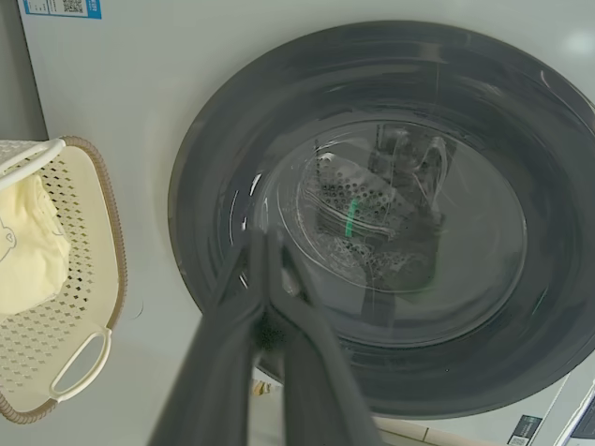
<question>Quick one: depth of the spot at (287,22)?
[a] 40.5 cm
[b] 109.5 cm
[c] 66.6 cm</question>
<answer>[a]</answer>
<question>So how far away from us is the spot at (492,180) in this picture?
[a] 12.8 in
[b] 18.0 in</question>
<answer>[b]</answer>
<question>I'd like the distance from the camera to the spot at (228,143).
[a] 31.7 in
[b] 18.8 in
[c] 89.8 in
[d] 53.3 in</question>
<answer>[b]</answer>
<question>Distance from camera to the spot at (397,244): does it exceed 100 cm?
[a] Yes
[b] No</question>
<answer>[b]</answer>
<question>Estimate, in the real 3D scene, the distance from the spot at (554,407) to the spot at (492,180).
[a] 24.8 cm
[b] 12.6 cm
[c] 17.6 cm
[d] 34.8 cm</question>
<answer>[d]</answer>
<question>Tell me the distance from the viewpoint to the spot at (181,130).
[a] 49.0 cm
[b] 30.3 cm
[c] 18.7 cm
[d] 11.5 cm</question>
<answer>[a]</answer>
